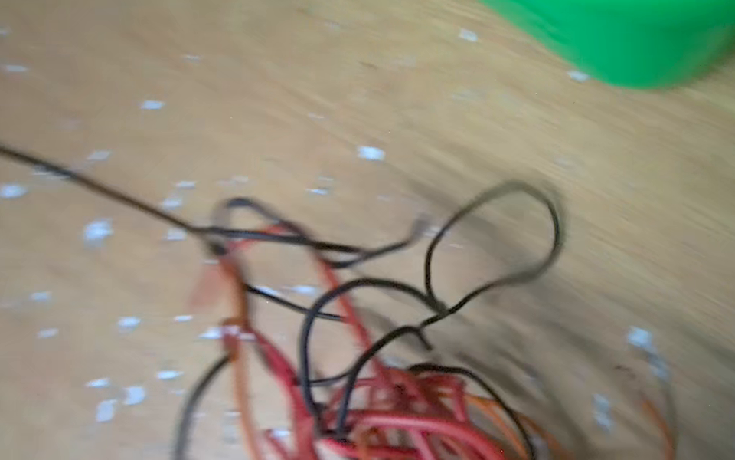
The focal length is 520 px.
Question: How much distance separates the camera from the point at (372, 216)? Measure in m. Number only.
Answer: 0.200

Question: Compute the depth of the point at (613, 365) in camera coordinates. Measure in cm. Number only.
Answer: 14.8

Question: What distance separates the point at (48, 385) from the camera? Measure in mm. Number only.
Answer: 241

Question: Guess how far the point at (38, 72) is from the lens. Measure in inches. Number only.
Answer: 11.4

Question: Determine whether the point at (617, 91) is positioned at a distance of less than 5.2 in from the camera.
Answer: no

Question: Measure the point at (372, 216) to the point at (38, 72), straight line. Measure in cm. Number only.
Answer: 17.8

